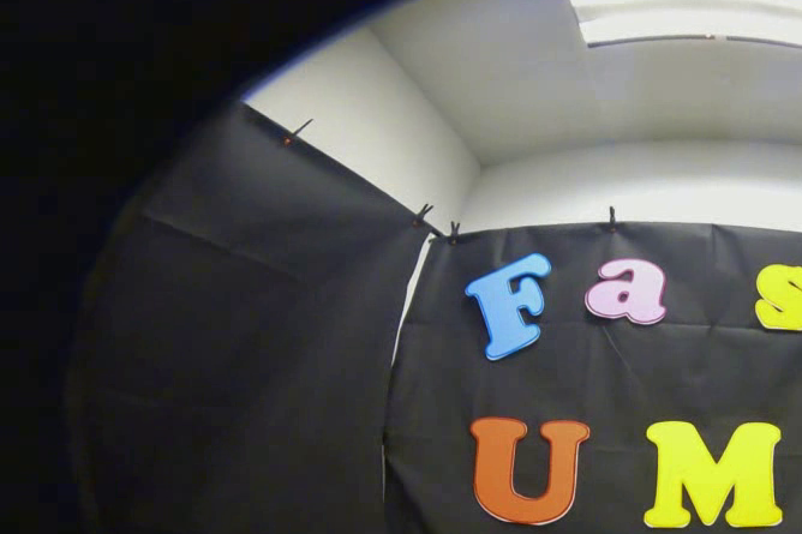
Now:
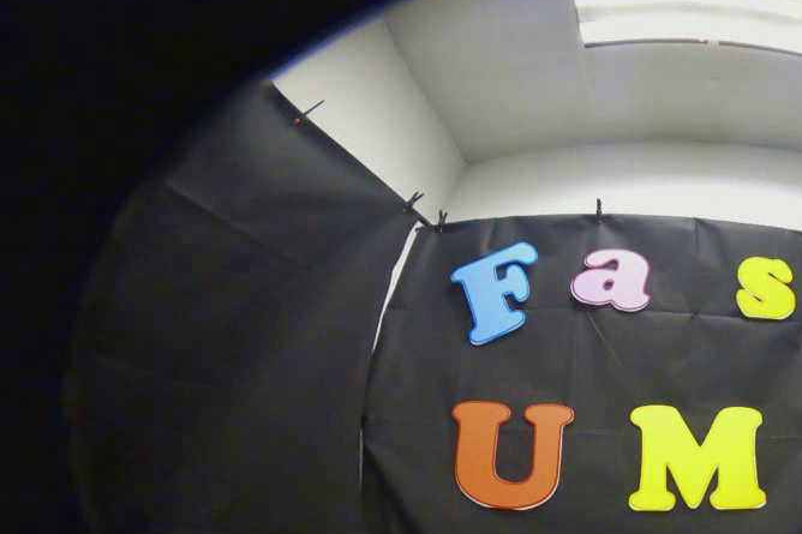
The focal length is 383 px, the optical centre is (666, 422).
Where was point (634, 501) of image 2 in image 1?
[649, 517]
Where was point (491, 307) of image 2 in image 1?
[506, 322]
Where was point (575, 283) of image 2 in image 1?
[590, 296]
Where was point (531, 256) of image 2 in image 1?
[544, 268]
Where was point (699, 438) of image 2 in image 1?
[716, 455]
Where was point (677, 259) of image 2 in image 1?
[694, 269]
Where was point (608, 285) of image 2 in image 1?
[622, 297]
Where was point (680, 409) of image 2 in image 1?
[697, 425]
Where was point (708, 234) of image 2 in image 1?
[726, 241]
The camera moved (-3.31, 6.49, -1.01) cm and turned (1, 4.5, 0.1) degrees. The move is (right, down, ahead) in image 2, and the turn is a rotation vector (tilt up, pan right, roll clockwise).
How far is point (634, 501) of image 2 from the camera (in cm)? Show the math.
Same point in image 1: (649, 517)
Lens distortion: too large to triangulate
Estimated depth ≈ 91.3 cm
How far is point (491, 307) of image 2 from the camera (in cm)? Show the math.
Same point in image 1: (506, 322)
Lens distortion: too large to triangulate
Estimated depth ≈ 96.6 cm
